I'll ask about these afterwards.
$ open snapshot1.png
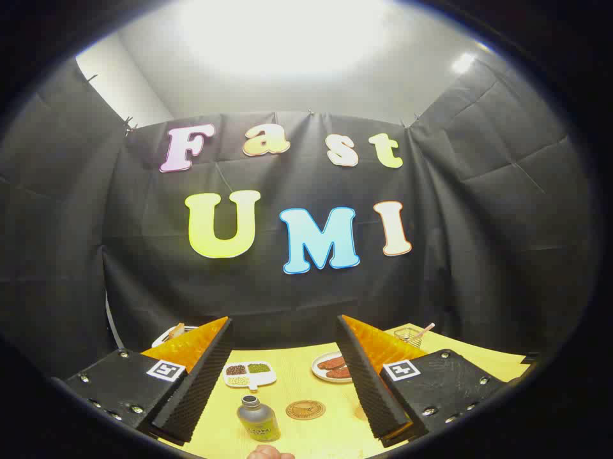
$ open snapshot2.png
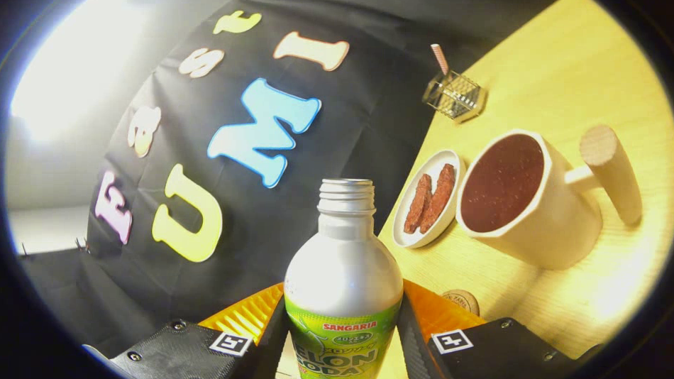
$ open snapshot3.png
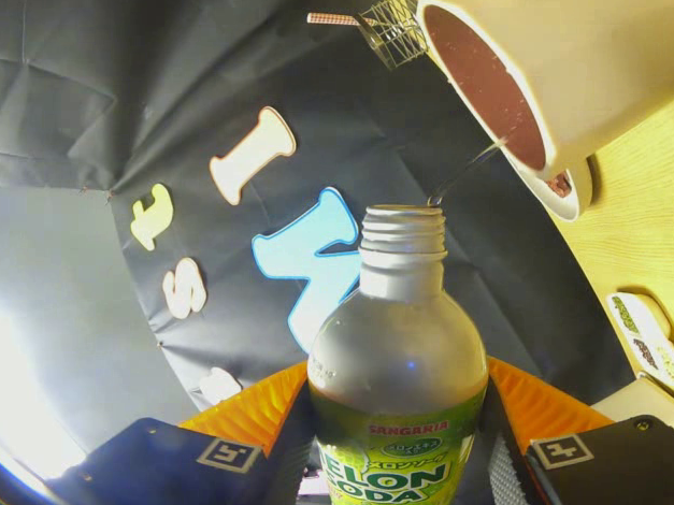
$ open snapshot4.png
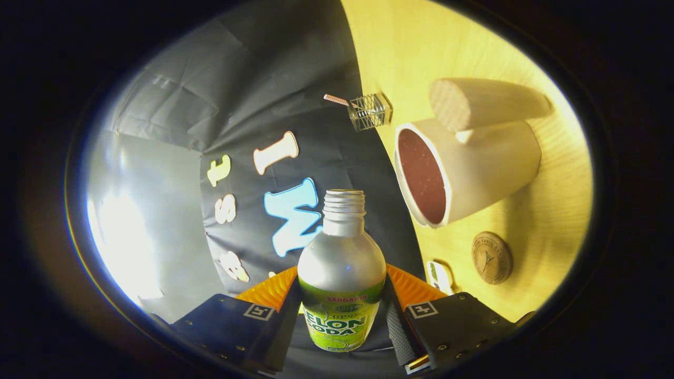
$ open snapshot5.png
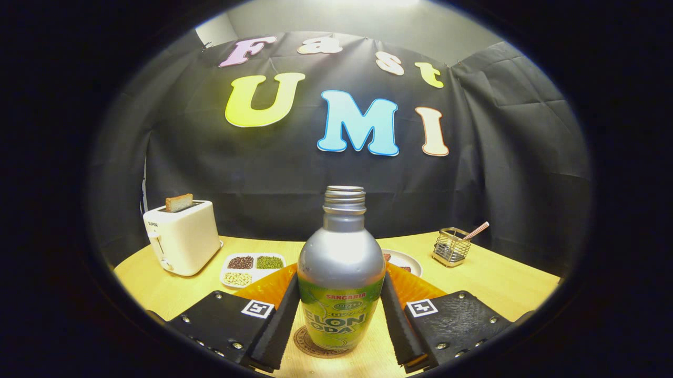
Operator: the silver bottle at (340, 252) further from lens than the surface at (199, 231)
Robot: No.
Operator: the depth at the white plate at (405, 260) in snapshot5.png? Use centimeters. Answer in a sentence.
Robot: The white plate at (405, 260) in snapshot5.png sits about 39.8 centimeters away.
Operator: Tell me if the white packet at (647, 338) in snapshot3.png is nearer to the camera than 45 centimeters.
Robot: Yes.
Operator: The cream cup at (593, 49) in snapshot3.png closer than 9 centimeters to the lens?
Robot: Yes.
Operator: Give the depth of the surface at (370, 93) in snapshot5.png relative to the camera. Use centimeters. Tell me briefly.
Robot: Looks like 61.5 centimeters.
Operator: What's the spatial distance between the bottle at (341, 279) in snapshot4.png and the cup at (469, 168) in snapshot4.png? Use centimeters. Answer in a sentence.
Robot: That's roughly 9.4 centimeters.
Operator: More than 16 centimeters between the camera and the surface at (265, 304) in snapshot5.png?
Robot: No.
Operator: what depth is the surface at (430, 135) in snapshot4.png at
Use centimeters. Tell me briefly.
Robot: 6.5 centimeters, roughly.
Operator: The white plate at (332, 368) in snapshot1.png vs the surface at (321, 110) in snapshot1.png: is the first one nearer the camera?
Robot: Yes.
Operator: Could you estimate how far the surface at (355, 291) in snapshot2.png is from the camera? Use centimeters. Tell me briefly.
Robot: 9.2 centimeters, roughly.
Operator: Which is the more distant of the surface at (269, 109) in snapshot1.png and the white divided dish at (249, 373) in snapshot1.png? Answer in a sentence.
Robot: That would be the surface at (269, 109) in snapshot1.png.
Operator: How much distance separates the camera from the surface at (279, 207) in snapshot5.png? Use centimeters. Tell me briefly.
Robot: 55.4 centimeters, roughly.
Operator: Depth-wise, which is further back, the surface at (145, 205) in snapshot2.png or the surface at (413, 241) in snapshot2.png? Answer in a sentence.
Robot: That's the surface at (145, 205) in snapshot2.png.
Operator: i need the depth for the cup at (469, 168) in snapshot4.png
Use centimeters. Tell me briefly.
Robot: Maybe 5.9 centimeters.
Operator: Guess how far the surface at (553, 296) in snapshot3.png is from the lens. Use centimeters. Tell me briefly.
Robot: Somewhere near 53.5 centimeters.
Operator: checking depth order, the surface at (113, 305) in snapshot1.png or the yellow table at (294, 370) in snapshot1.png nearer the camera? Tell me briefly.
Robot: Looks like the yellow table at (294, 370) in snapshot1.png.
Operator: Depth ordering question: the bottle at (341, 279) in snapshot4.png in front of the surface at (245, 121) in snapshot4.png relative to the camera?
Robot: Yes.
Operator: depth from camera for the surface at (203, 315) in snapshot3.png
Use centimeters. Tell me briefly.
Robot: Maybe 103.1 centimeters.
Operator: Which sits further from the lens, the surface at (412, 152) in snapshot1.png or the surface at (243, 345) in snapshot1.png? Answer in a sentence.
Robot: The surface at (412, 152) in snapshot1.png is more distant.
